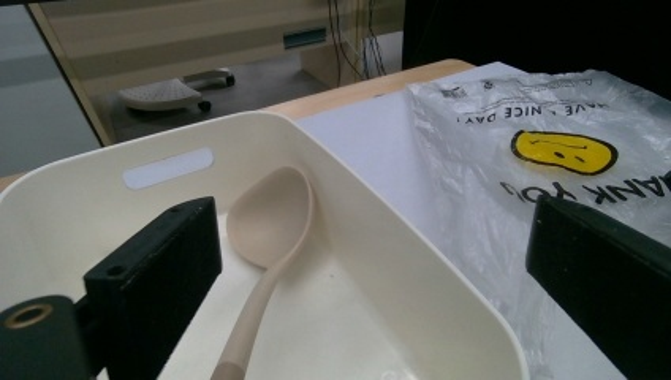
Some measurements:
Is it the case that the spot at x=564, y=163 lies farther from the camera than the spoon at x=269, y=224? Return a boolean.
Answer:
True
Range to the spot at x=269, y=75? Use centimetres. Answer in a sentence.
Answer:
The range from the camera to the spot at x=269, y=75 is 206.6 centimetres.
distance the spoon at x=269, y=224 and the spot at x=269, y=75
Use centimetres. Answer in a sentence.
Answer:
The direct distance between the spoon at x=269, y=224 and the spot at x=269, y=75 works out to 194.6 centimetres.
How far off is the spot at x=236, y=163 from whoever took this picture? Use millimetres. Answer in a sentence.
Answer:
The camera is separated from the spot at x=236, y=163 by 309 millimetres.
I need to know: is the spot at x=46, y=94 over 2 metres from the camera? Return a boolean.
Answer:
False
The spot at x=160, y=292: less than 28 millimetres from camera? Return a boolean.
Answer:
False
